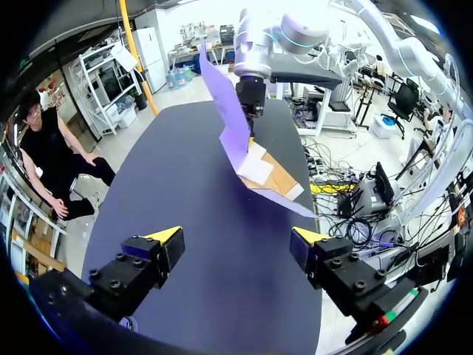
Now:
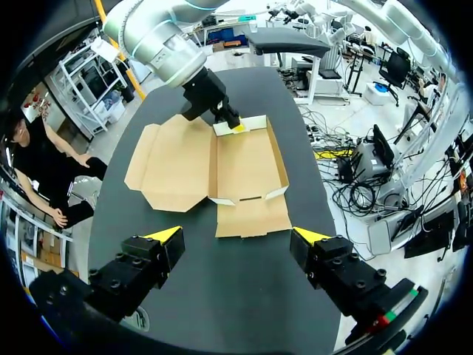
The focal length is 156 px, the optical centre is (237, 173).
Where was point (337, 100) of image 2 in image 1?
[344, 132]
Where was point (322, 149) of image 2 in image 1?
[324, 183]
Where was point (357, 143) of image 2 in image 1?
[359, 177]
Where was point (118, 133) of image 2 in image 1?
[128, 139]
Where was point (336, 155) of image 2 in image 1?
[337, 190]
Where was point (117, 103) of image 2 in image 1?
[129, 109]
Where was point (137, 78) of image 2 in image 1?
[152, 88]
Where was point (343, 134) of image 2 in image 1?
[346, 168]
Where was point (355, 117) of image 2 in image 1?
[360, 150]
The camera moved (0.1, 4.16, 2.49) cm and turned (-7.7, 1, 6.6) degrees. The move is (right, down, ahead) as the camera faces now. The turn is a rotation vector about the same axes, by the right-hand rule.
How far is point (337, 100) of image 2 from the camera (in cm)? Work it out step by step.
In image 1: (344, 132)
Lens distortion: too large to triangulate
Depth by eye ≈ 156.7 cm
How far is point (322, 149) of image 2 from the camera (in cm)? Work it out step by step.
In image 1: (324, 183)
Lens distortion: too large to triangulate
Depth by eye ≈ 117.7 cm
